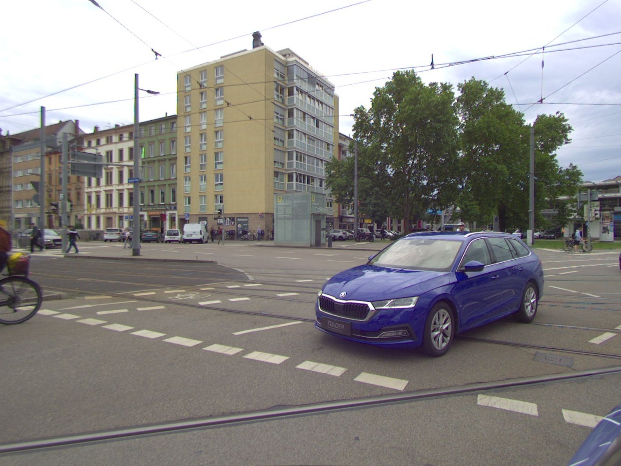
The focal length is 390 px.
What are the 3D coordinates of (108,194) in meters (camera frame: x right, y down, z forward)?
(-32.73, -5.98, 62.09)

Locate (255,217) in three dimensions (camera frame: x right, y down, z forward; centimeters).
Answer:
(-675, -186, 4709)

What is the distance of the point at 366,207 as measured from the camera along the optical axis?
154ft

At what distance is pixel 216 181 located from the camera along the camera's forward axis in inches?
2012

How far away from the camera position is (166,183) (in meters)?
55.2

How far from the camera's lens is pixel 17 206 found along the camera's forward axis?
7816 cm

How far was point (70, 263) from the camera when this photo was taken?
58.4 feet

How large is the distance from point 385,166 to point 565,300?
41.4 m

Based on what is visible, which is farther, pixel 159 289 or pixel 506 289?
pixel 159 289

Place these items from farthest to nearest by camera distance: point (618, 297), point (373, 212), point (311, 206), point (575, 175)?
point (575, 175), point (373, 212), point (311, 206), point (618, 297)

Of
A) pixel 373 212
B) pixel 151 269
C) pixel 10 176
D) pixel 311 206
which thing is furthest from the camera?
pixel 10 176

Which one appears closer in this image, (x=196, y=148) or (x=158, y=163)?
(x=196, y=148)

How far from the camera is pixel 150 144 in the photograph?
187ft

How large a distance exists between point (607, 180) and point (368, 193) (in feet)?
182

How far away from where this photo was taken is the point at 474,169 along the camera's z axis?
55259 millimetres

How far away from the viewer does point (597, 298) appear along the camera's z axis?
333 inches

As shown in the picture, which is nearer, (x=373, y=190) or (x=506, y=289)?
(x=506, y=289)

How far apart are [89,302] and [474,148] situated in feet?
167

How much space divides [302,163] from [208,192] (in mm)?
12999

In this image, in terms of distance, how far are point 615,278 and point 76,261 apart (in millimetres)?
21781

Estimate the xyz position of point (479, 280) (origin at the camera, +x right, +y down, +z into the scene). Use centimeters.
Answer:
(227, 61, 523)

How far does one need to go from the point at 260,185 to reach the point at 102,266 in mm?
31410

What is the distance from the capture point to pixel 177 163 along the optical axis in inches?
2117
